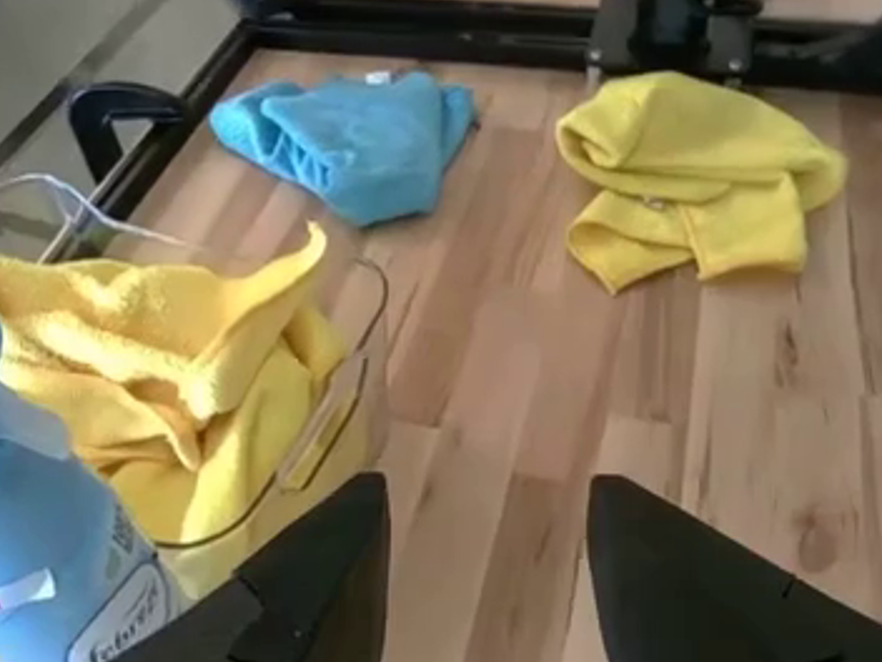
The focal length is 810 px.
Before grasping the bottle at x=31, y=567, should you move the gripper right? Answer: No
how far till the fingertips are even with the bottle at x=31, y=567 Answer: About 8.8 centimeters
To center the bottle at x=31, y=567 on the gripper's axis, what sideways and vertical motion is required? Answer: Left 11.5 centimeters / down 6.7 centimeters
